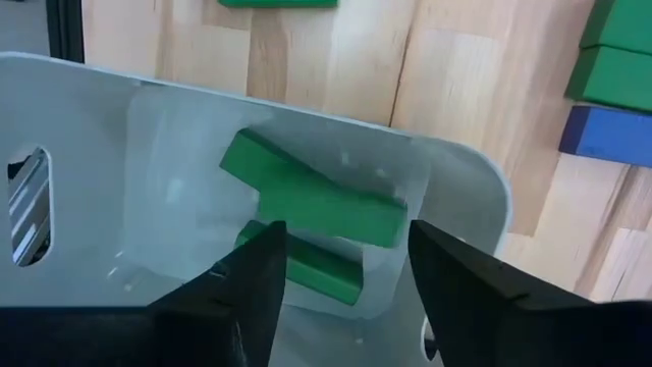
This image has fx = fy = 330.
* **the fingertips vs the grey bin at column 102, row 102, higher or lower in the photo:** lower
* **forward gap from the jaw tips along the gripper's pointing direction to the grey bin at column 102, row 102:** 77 mm
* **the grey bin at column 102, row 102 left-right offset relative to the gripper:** 125 mm to the left
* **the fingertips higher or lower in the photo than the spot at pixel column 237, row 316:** higher
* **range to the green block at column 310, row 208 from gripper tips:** 59 mm
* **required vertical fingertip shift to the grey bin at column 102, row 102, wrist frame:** 34 mm up
